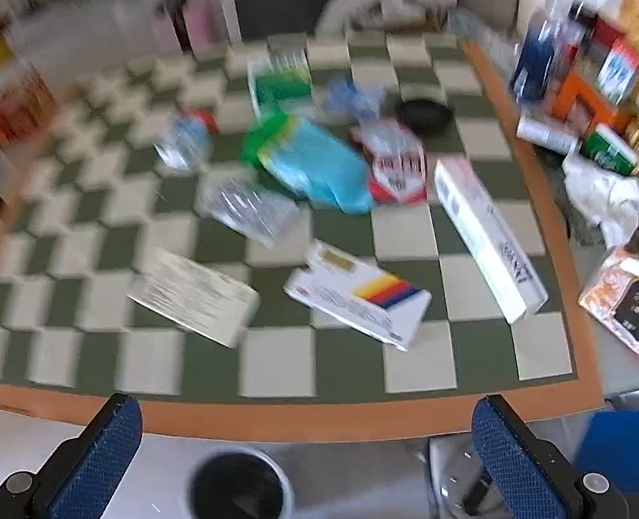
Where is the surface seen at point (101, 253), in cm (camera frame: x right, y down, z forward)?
(-30.2, -1.2, 48.8)

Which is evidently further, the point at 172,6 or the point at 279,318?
the point at 172,6

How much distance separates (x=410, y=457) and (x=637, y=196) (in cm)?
77.5

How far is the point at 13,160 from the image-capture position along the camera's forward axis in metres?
1.699

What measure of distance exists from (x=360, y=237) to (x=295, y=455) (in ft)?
2.265

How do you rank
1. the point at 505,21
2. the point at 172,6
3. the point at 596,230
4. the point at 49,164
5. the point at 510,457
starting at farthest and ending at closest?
the point at 172,6 → the point at 505,21 → the point at 49,164 → the point at 596,230 → the point at 510,457

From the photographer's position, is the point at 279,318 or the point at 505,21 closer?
the point at 279,318

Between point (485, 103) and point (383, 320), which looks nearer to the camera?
point (383, 320)

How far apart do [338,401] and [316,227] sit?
0.698 ft

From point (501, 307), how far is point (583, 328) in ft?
0.393

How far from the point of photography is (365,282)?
449mm

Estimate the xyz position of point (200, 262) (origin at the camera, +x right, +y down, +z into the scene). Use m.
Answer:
(-0.147, 0.003, 0.473)

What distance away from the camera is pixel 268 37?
126.2 cm

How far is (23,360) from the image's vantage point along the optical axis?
41.4cm

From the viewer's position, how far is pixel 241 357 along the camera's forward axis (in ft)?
1.355

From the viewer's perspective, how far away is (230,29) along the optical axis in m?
1.268

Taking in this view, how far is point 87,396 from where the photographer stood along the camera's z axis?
1.285 feet

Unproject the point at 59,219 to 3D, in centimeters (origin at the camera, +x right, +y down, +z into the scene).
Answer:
(-40.9, -7.0, 52.5)

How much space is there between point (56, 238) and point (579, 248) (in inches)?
29.84

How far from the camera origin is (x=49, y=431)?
901mm

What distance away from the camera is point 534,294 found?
1.276 ft

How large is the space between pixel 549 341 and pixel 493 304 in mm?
84

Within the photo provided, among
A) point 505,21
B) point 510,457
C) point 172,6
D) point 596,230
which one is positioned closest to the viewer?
point 510,457
